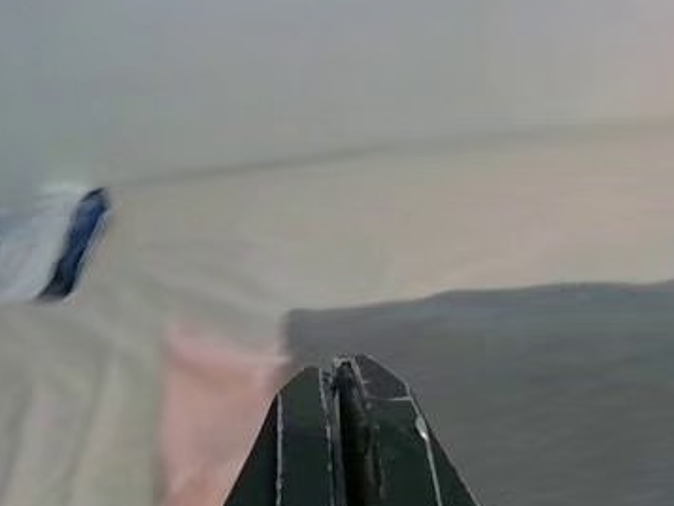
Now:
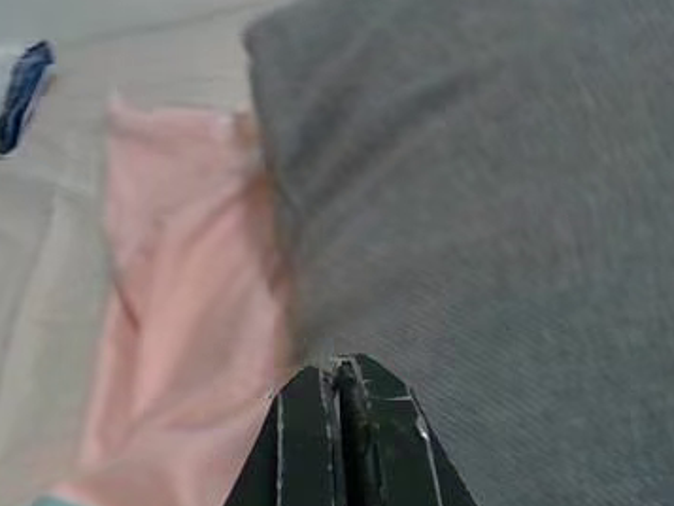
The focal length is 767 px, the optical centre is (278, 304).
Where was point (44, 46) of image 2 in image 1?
[101, 193]
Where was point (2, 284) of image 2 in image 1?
[60, 436]
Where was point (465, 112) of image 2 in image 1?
out of view
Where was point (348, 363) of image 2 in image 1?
on the gripper
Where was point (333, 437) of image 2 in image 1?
on the gripper
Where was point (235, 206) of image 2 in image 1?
hidden
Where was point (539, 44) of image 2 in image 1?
[497, 492]
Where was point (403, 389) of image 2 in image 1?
on the gripper
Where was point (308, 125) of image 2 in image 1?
hidden
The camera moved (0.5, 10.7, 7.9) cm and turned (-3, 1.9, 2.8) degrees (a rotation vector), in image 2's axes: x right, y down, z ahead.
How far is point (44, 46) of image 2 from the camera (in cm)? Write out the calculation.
Same point in image 1: (101, 193)
Lens distortion: small
Corrected for the turn = (101, 193) rotated by (3, -1.9, -2.8) degrees = (66, 160)
Parallax in y = 160 − 46 = 114 px
Pixels from centre = 160 − 304 = -144 px
Depth = (focal length × move down − pixels from centre × move ahead) ÷ parallax = (767 × 10.7 − (-144) × 7.9) ÷ 114 = (8206.9 − (-1137.6)) ÷ 114 = 9344.5 ÷ 114 = 82.0 cm
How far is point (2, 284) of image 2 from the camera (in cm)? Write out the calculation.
Same point in image 1: (60, 436)
Lens distortion: small
Corrected for the turn = (60, 436) rotated by (3, -1.9, -2.8) degrees = (40, 407)
Parallax in y = 407 − 284 = 123 px
Pixels from centre = 407 − 304 = 103 px
Depth = (focal length × move down − pixels from centre × move ahead) ÷ parallax = (767 × 10.7 − 103 × 7.9) ÷ 123 = (8206.9 − 813.7) ÷ 123 = 7393.2 ÷ 123 = 60.1 cm
